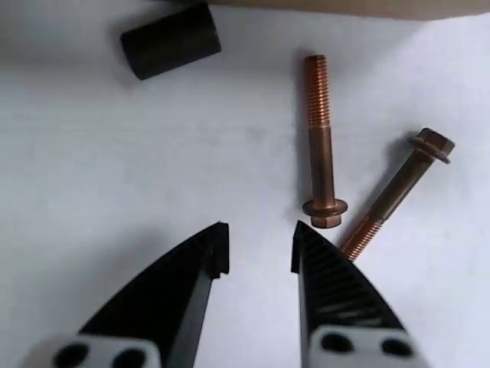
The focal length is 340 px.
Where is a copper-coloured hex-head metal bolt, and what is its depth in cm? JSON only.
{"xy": [325, 210], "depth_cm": 16.0}
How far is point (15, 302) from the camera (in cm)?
17.2
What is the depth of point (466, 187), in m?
0.18
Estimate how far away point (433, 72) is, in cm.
16.1
